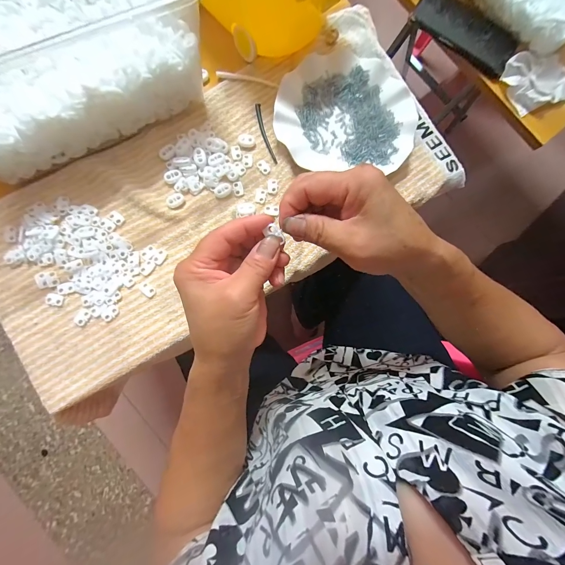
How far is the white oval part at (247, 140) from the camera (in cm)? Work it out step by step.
Edges: (237, 142), (255, 142)
Actual size ≈ 2.5 cm
Size in the image = 255 - 237 = 18 px
Focal length ≈ 270 px
Distance = focal length · actual size / size in the image = 270 · 2.5 / 18 = 37.5 cm
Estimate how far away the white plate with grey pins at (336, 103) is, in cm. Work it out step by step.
Edges: (273, 115), (418, 115)
Actual size ≈ 19.3 cm
Size in the image = 418 - 273 = 145 px
Distance = focal length · actual size / size in the image = 270 · 19.3 / 145 = 35.9 cm
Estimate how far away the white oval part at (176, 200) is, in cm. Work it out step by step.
Edges: (165, 201), (185, 201)
Actual size ≈ 2.4 cm
Size in the image = 185 - 165 = 20 px
Distance = focal length · actual size / size in the image = 270 · 2.4 / 20 = 32.4 cm
